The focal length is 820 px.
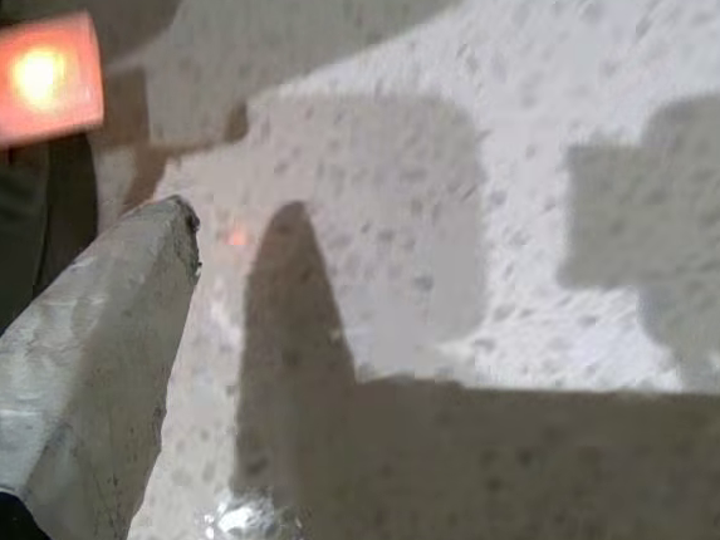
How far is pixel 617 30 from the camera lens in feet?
0.493

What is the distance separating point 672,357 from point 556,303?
0.070 feet

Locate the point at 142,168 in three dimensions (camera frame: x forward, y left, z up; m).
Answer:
(0.164, 0.042, 0.020)

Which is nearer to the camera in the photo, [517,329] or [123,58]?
[517,329]

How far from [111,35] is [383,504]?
0.363ft

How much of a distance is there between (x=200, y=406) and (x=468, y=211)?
5.9cm

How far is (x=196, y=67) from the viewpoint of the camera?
0.168 meters

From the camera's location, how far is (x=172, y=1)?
17.4 centimetres

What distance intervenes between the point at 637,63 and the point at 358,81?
5.3 cm

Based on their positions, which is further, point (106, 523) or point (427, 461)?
point (427, 461)

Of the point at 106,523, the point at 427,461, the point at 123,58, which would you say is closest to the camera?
the point at 106,523

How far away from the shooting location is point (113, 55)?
0.173 meters

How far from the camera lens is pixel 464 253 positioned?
144 mm

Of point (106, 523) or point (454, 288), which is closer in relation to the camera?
point (106, 523)

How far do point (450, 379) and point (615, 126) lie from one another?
0.180 feet

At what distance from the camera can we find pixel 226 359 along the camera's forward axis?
0.149m

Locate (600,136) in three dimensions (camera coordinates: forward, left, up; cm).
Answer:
(14.5, -4.4, 2.4)

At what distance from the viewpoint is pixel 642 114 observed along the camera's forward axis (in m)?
0.145

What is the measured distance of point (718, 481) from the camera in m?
0.125

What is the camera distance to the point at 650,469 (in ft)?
0.419

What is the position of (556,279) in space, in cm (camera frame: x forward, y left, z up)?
(14.0, -3.4, -0.2)

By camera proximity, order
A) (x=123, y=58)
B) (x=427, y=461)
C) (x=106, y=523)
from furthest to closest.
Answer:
(x=123, y=58) > (x=427, y=461) > (x=106, y=523)
